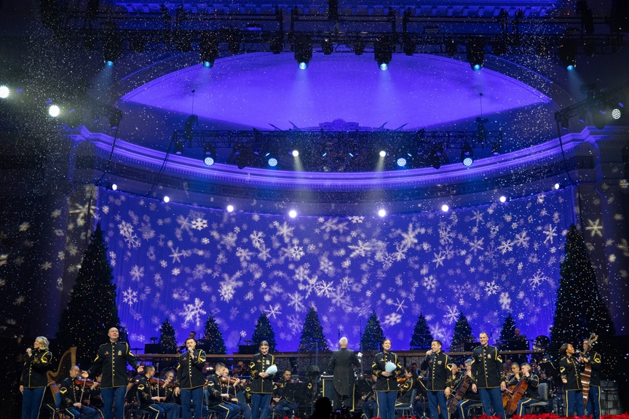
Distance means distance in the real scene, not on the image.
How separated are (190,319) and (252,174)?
211 inches

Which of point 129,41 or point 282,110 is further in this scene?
point 282,110

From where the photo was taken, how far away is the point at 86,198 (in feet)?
56.3

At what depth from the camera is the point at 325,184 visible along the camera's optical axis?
23.1 metres

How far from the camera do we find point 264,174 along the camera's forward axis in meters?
22.8

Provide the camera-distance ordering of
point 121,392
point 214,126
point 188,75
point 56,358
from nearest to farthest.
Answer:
point 121,392, point 56,358, point 188,75, point 214,126

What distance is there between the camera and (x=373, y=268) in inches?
876

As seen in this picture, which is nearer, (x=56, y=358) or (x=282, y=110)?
(x=56, y=358)

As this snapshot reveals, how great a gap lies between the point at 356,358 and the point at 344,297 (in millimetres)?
9065

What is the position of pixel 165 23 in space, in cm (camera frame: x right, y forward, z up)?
(-330, 1466, 413)

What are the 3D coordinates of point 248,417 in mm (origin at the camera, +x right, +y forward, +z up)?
(-1332, 13392, -4217)

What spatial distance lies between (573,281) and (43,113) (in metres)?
13.8

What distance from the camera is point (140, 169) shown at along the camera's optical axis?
67.0 ft

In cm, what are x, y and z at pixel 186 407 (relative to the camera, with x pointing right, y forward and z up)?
(-239, 1233, -370)

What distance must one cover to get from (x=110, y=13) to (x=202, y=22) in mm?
2738

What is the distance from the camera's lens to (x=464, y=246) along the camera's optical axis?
21.5m

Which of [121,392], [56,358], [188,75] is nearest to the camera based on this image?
[121,392]

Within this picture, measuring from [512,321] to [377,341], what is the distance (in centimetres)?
408

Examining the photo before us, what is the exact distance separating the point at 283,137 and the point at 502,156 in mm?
6987

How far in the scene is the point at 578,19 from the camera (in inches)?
630

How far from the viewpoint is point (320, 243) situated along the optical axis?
22566mm

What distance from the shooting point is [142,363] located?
16.8 metres

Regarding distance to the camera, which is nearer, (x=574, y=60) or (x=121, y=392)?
(x=121, y=392)
